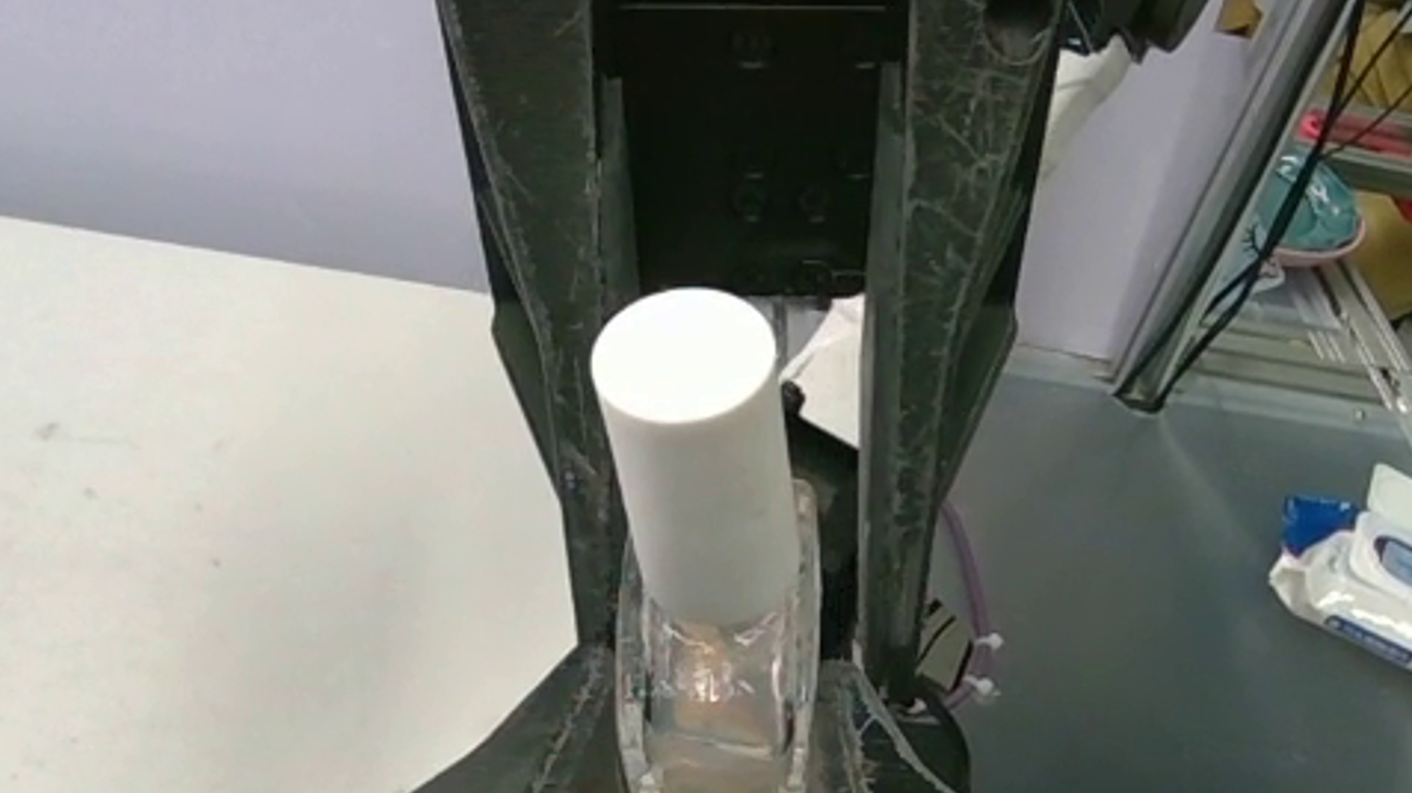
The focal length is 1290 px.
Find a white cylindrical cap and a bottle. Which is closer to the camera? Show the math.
White cylindrical cap: pixel (682, 359), depth ~ 10.5 cm
Bottle: pixel (714, 608), depth ~ 12.5 cm
Depths: 10.5 < 12.5
Closer to the camera: white cylindrical cap
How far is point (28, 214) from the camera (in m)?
0.834
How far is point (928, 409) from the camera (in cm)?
15.0
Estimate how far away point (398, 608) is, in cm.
63.5
